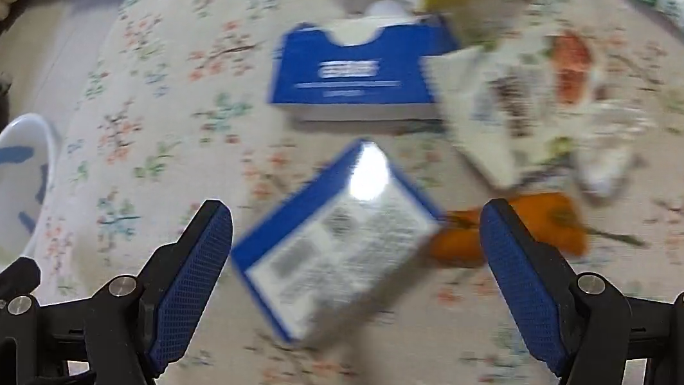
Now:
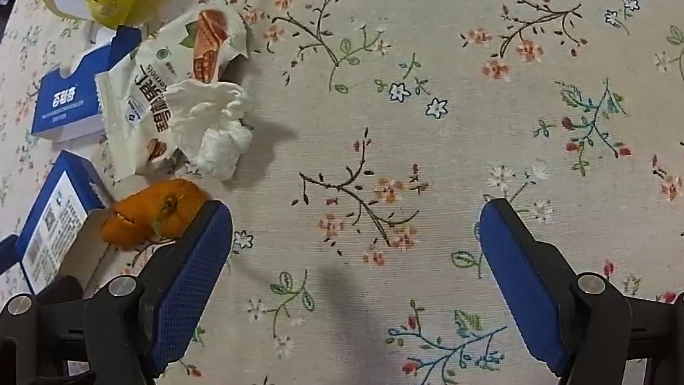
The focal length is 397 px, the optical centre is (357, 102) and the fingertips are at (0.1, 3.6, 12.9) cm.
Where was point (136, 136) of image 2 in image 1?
[499, 139]
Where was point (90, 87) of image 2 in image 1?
[411, 69]
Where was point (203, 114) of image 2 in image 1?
[614, 135]
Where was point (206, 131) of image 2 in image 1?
[608, 150]
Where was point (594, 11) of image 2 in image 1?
out of view
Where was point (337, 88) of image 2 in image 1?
[671, 130]
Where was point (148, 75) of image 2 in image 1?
[510, 76]
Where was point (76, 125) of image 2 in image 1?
[365, 108]
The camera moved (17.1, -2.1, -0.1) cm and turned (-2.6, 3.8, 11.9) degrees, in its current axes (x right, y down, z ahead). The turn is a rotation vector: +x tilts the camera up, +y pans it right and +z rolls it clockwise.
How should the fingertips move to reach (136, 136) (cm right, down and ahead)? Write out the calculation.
Same point in image 1: (499, 139)
Lens distortion: too large to triangulate
Depth: about 18.5 cm
Right of the camera: about -11.6 cm
Down from the camera: about 1.8 cm
From the fingertips = (right, down, depth) - fingertips = (-11.6, 1.8, 18.5) - (0.1, 3.6, 12.9) = (-11.7, -1.8, 5.6) cm
Between the fingers? no
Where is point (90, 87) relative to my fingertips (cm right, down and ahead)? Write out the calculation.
Same point in image 1: (411, 69)
Lens distortion: too large to triangulate
Depth: about 20.2 cm
Right of the camera: about -16.2 cm
Down from the camera: about -0.9 cm
From the fingertips = (right, down, depth) - fingertips = (-16.2, -0.9, 20.2) - (0.1, 3.6, 12.9) = (-16.3, -4.5, 7.3) cm
Between the fingers? no
